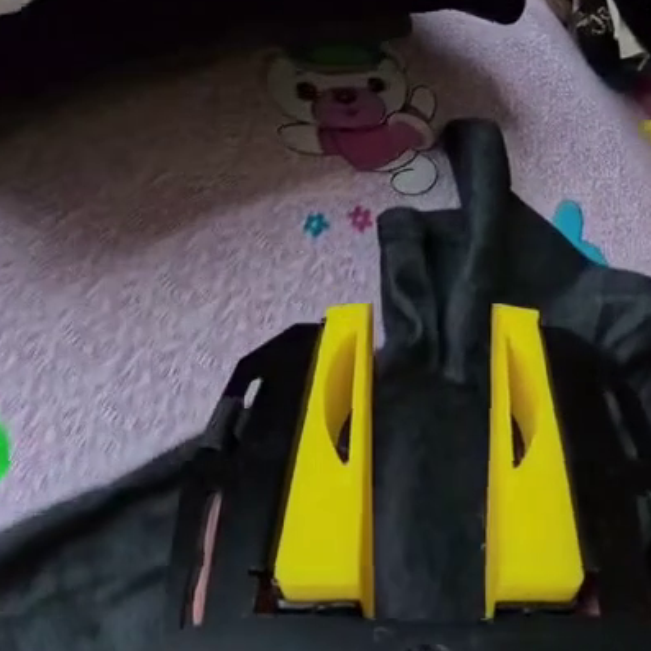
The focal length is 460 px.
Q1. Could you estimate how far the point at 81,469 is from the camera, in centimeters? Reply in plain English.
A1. The distance from the camera to the point at 81,469 is 18.8 cm.

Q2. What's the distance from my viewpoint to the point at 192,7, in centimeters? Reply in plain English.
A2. The distance from the camera to the point at 192,7 is 17.7 cm.

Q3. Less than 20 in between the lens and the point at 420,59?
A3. yep

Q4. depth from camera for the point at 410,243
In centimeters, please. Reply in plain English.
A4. The camera is separated from the point at 410,243 by 24.2 cm.

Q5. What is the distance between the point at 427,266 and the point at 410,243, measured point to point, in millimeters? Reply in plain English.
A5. The point at 410,243 lies at a distance from the point at 427,266 of about 15 mm.

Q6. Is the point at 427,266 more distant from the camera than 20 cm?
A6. yep

